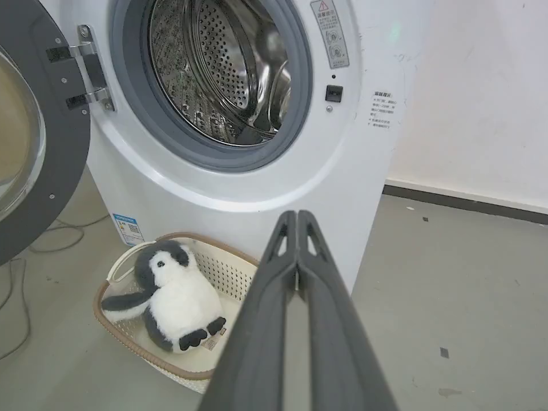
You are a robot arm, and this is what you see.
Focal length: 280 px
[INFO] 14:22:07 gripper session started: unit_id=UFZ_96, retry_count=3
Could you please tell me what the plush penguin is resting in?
A basket
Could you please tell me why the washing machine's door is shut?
The washing machine's door is actually open, not shut.
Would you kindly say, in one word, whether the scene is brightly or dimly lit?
Brightly
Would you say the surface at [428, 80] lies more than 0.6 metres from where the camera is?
yes
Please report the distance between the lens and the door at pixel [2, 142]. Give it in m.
~0.406 metres
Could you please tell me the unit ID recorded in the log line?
UFZ_96
